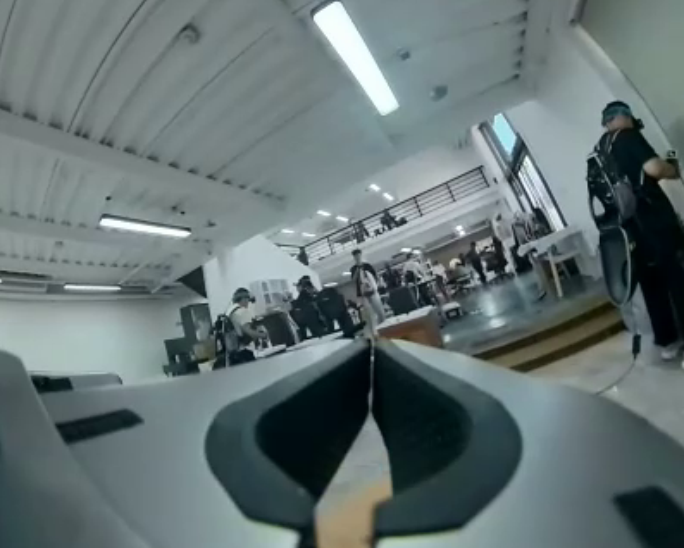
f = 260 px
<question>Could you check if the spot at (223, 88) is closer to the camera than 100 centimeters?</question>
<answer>nope</answer>
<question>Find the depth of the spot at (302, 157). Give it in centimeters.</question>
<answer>About 287.2 centimeters from the camera.</answer>
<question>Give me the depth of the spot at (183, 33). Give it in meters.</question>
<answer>1.058 meters.</answer>
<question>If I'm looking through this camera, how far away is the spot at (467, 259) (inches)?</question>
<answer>Around 201.9 inches.</answer>
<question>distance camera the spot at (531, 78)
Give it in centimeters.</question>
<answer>Depth: 188.6 centimeters.</answer>
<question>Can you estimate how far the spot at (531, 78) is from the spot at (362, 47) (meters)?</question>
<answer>It comes to 2.213 meters.</answer>
